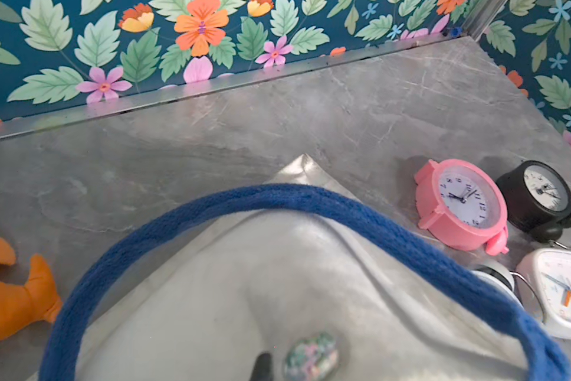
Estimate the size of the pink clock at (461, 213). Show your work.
Actual span ≈ 11.3 cm
Edge pixels: (460, 160), (462, 250)
Span in pixels = √((462 − 460)² + (250 − 160)²) = 90 px
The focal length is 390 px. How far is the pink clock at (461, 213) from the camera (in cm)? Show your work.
Depth = focal length × actual span / span in pixels = 390 × 11.3 / 90 = 49.0 cm
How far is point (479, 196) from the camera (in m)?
0.526
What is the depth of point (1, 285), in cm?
32.8
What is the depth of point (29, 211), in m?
0.395
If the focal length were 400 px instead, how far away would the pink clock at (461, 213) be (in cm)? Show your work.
Depth = focal length × actual span / span in pixels = 400 × 11.3 / 90 = 50.2 cm
